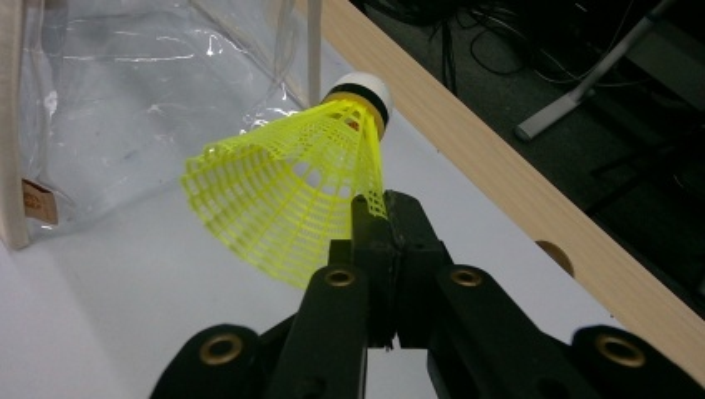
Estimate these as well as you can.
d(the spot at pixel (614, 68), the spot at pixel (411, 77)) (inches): 54.7
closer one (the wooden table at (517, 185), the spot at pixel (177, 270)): spot at pixel (177, 270)
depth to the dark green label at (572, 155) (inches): Not in this picture.
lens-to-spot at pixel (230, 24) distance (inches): 14.8
